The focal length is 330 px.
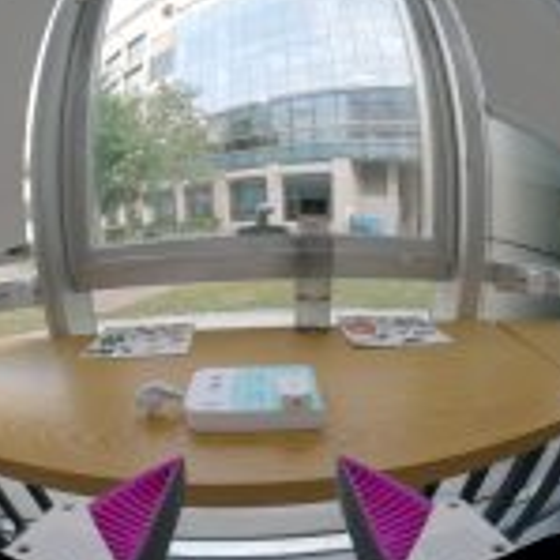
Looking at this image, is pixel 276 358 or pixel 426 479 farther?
pixel 276 358

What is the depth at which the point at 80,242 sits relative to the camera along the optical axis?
0.67 metres

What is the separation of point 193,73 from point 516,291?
1007 millimetres

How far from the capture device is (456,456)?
0.28 metres

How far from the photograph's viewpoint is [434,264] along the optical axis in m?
0.72

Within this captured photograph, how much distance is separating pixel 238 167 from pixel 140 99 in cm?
31.0

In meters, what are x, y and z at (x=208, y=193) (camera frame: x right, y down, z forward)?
(-0.160, -0.204, 0.732)

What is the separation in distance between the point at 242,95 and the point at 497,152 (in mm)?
1575

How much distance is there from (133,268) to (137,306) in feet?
0.72

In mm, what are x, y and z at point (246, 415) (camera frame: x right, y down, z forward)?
(-36, 146, 336)

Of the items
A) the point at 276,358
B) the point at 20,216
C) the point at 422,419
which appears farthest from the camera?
the point at 20,216

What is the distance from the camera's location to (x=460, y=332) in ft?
2.04

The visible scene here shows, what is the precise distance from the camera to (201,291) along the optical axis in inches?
34.25

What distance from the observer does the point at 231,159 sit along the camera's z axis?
0.72 metres

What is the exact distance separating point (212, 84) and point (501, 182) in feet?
5.36

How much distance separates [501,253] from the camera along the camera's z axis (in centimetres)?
144.1

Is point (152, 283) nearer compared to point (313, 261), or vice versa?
point (313, 261)

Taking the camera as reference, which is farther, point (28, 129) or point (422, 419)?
point (28, 129)

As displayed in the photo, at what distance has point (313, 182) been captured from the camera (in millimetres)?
743

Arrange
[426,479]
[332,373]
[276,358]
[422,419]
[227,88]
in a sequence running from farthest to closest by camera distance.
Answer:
[227,88]
[276,358]
[332,373]
[422,419]
[426,479]

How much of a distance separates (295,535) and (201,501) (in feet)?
3.87

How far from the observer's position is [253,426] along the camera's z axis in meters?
0.34

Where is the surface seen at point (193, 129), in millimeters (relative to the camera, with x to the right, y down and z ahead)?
(-192, -360, 696)
